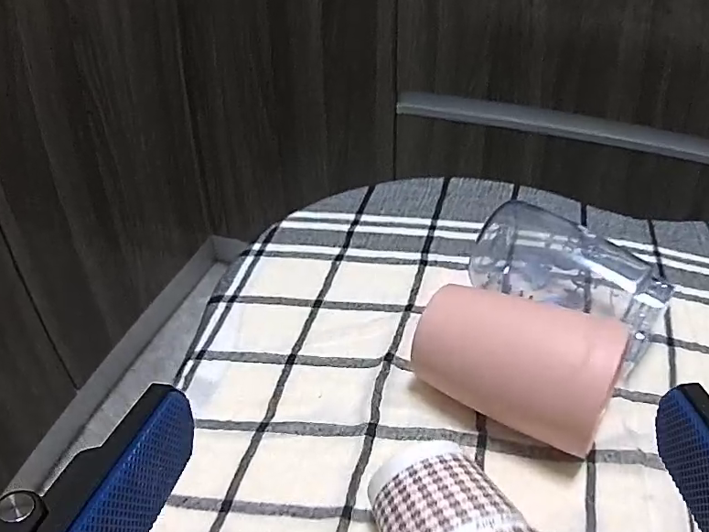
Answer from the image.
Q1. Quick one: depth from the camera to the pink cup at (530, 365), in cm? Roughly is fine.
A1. ~26 cm

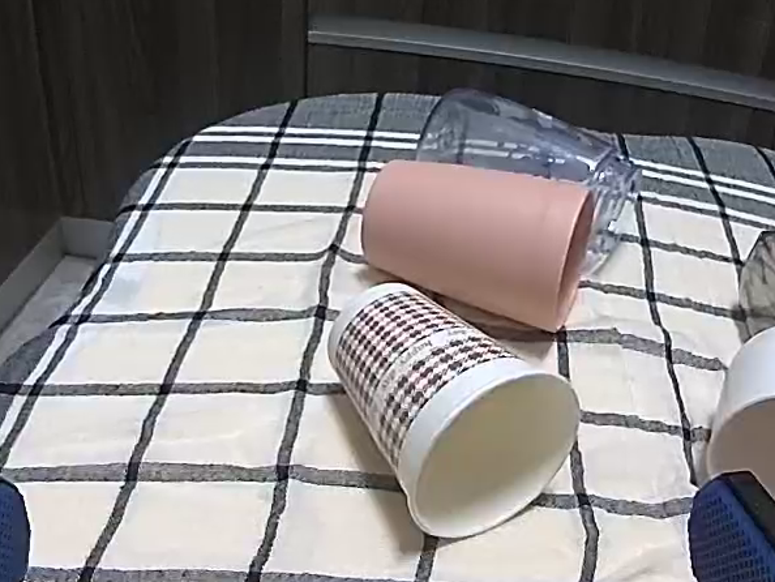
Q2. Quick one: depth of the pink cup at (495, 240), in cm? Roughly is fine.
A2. ~37 cm

